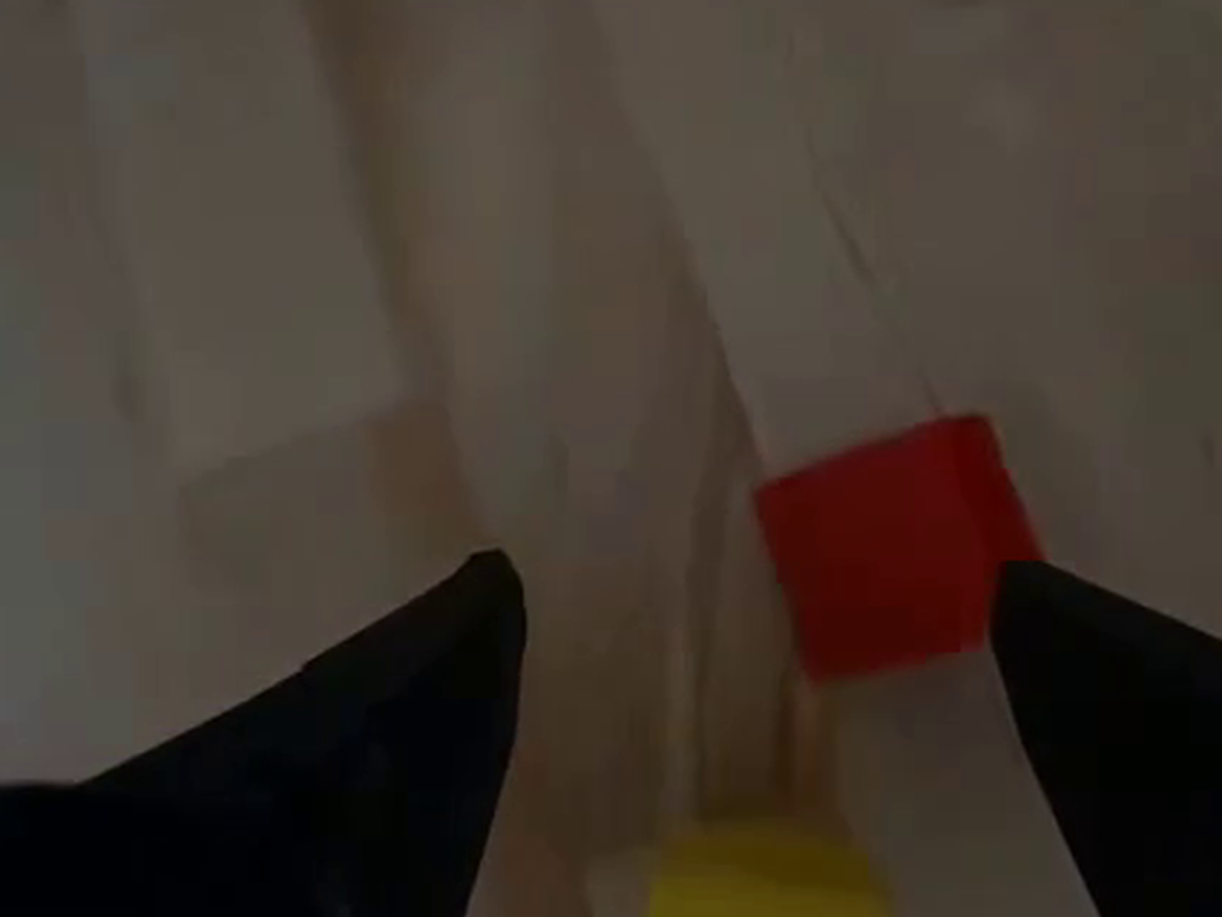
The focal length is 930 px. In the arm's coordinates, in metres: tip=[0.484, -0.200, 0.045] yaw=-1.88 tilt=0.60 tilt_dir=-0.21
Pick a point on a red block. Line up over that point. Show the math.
Red block: at (895, 541)
Where the gripper would land: (773, 624)
Error right in the picture: about 0.017 m
Error up in the picture: about 0.011 m
Picture right, in the arm's axes = (cos(yaw), sin(yaw)) = (cos(-1.88), sin(-1.88)) = (-0.304, -0.953)
Picture up, in the arm's axes = (-sin(yaw), cos(yaw)) = (0.953, -0.304)
Move = error right * picture right + error up * picture up = 0.017 * (-0.304, -0.953) + 0.011 * (0.953, -0.304) = (0.005, -0.020) m
Target = tip + move = (0.484, -0.200) + (0.005, -0.020) = (0.489, -0.220) m
Distance to move = sqrt(0.005^2 + (-0.020)^2) = 0.021 m
Lined up to begin with (within 0.02 m)? 0.021 >= 0.02, so no
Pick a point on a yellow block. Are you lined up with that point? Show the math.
Yellow block: at (754, 889)
Where the gripper would land: (773, 624)
Error right in the picture: about -0.003 m
Error up in the picture: about -0.031 m
Picture right, in the arm's axes = (cos(yaw), sin(yaw)) = (cos(-1.88), sin(-1.88)) = (-0.304, -0.953)
Picture up, in the arm's axes = (-sin(yaw), cos(yaw)) = (0.953, -0.304)
Move = error right * picture right + error up * picture up = -0.003 * (-0.304, -0.953) + (-0.031) * (0.953, -0.304) = (-0.029, 0.012) m
Target = tip + move = (0.484, -0.200) + (-0.029, 0.012) = (0.455, -0.188) m
Distance to move = sqrt((-0.029)^2 + 0.012^2) = 0.031 m
Lined up (within 0.02 m)? 0.031 >= 0.02, so no
